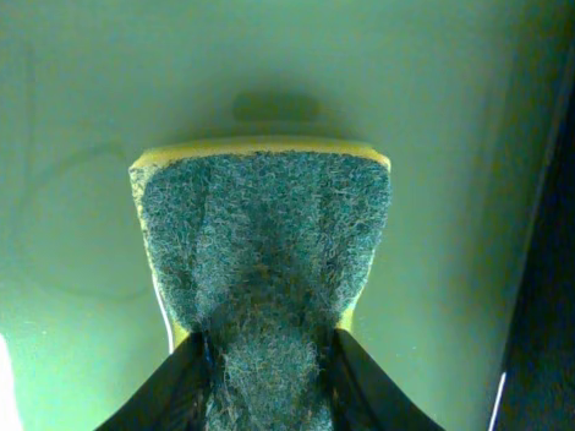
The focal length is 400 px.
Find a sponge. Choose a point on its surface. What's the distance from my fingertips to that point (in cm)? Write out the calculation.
Where the fingertips would meet: at (269, 352), depth: about 9.5 cm
Sponge: at (263, 206), depth: about 8.0 cm
Ahead = object depth - fingertip depth = 8.0 - 9.5 = -1.5 cm
Right of the fingertips: about -0.1 cm
Down from the fingertips: about -3.5 cm
Distance = sqrt(ahead^2 + right^2 + down^2) = sqrt((-1.5)^2 + (-0.1)^2 + (-3.5)^2) = 3.8 cm
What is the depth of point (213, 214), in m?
0.08
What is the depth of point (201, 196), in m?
0.08
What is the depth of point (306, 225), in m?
0.08
